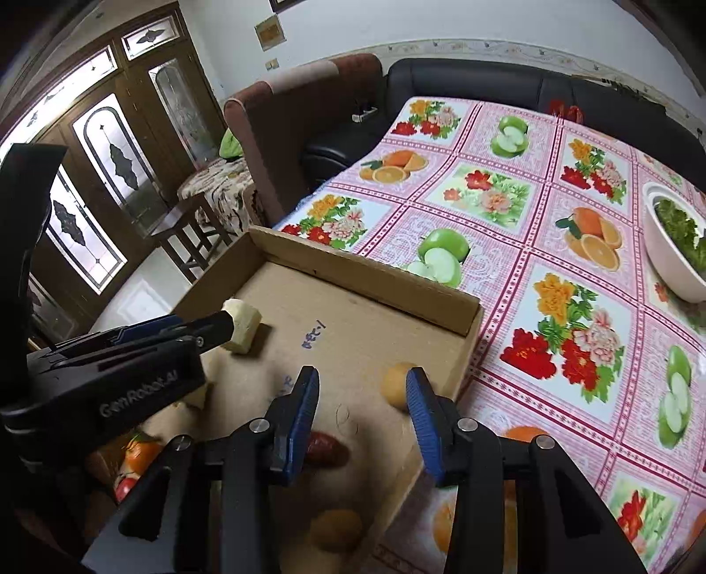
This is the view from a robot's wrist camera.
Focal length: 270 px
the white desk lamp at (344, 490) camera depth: not in this picture
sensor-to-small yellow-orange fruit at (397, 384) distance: 13.9 cm
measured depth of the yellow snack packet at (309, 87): not in frame
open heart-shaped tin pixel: no open heart-shaped tin visible
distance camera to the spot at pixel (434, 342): 16.9 cm
